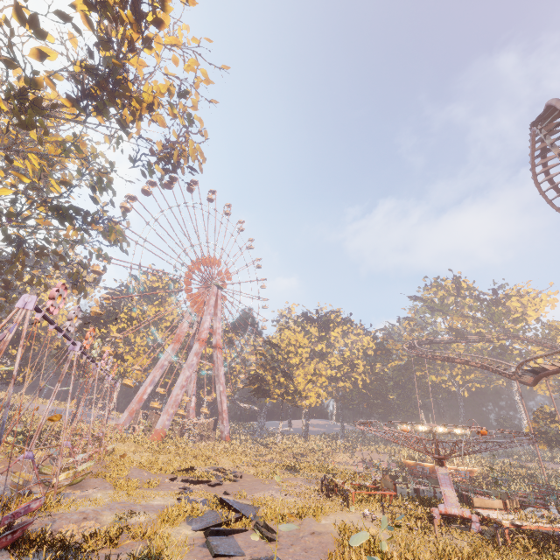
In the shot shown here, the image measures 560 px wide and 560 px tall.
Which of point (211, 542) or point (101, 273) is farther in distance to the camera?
point (101, 273)

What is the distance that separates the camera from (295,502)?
13727 mm

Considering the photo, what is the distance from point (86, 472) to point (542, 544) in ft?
65.7

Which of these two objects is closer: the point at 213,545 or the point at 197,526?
the point at 213,545

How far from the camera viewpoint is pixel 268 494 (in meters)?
15.7

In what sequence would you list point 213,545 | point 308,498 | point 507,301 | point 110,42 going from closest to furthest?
point 213,545
point 308,498
point 110,42
point 507,301

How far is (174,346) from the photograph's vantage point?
1941 inches

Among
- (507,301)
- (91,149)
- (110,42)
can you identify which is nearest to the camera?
(110,42)

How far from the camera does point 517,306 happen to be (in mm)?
61344

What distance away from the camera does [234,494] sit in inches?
596

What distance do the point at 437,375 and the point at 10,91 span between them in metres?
92.7

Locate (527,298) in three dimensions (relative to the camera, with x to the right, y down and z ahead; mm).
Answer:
(50844, 3870, 57594)

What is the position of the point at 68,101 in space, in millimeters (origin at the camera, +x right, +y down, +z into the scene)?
(-12146, -10235, 16094)

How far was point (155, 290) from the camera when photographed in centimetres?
7750

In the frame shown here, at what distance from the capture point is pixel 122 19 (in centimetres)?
1362

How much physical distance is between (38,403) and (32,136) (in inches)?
2721

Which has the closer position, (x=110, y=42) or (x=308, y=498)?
(x=308, y=498)

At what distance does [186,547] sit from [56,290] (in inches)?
361

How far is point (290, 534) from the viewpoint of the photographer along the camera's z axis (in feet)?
33.9

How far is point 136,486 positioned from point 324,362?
48.1 metres

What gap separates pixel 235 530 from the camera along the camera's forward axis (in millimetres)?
10070

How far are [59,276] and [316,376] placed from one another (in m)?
39.4

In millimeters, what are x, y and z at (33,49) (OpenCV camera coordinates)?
(-12494, -11695, 14203)
